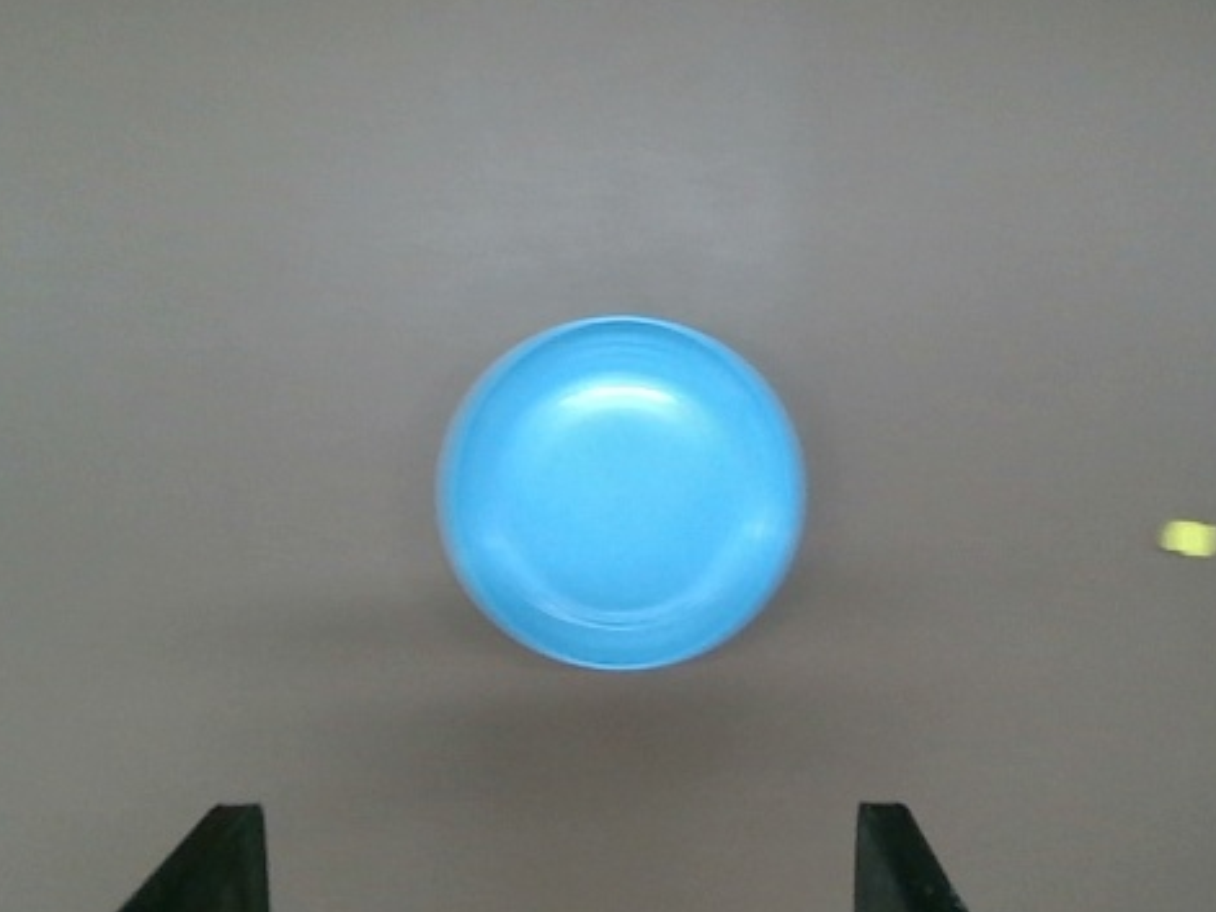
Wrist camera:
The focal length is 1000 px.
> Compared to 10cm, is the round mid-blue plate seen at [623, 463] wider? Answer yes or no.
Yes
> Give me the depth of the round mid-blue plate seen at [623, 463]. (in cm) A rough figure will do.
57cm
